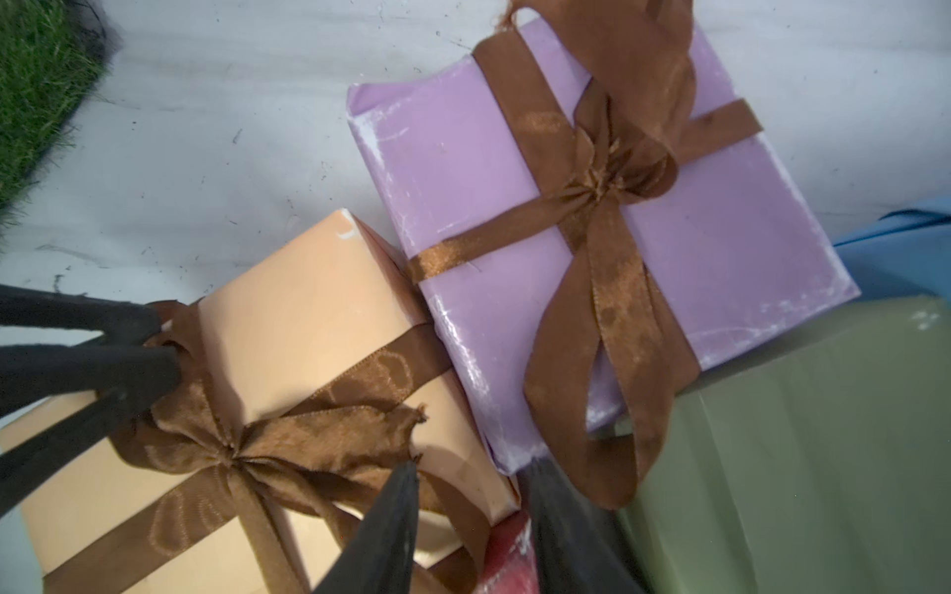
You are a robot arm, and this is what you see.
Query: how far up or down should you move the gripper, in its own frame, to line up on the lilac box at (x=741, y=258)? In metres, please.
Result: It's 0.047 metres up.
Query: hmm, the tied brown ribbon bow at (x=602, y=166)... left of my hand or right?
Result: Right.
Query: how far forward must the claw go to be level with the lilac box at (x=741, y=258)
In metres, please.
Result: 0.043 metres ahead.
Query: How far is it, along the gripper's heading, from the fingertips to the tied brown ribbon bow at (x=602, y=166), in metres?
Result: Around 0.054 metres forward.
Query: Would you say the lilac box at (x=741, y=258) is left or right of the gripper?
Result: The lilac box at (x=741, y=258)? right.
